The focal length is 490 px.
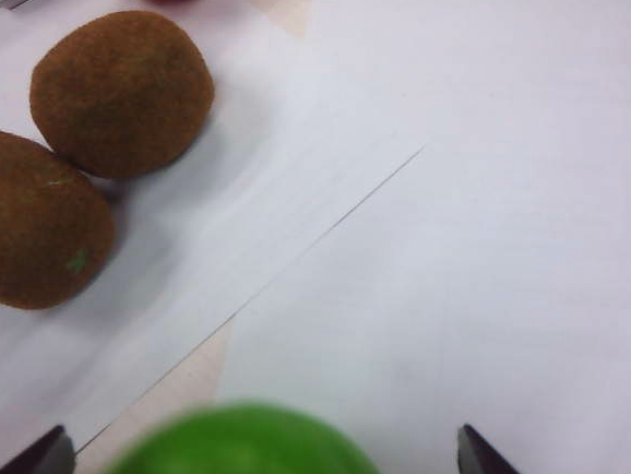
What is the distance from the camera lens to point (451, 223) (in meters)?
0.191

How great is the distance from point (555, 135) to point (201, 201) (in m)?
0.146

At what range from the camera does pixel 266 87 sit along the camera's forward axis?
0.757 feet

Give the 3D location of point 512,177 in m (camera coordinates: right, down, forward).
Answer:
(0.076, -0.023, 0.194)

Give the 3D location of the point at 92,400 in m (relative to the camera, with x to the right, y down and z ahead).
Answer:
(-0.084, 0.061, 0.186)

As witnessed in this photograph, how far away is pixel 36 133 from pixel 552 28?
0.244m

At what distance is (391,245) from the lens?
0.191 metres

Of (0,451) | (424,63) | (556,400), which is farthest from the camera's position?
(424,63)

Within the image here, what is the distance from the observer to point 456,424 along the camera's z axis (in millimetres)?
164

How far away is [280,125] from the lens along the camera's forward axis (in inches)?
8.72

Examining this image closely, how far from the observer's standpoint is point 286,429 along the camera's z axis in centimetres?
11.3

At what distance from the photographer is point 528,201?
0.189 m

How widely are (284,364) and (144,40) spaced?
0.132 m

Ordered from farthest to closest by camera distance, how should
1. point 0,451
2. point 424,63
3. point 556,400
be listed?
point 424,63 > point 0,451 > point 556,400

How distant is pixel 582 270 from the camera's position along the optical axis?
0.578 feet

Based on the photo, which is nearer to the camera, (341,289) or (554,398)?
(554,398)

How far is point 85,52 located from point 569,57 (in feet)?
0.638

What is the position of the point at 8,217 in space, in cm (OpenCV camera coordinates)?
(-10.3, -0.6, 16.6)

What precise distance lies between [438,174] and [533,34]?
0.080 meters

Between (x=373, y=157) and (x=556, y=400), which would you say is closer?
(x=556, y=400)

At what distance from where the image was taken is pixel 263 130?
0.222 metres
